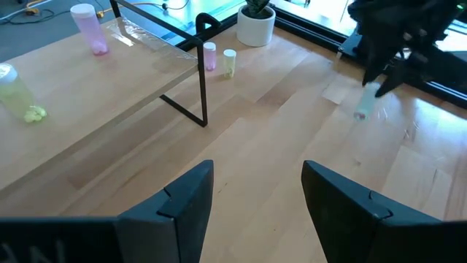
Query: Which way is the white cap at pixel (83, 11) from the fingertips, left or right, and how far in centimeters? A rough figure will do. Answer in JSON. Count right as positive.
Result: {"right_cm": -21}
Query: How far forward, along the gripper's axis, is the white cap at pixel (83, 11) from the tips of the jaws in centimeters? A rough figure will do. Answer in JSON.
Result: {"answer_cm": 24}
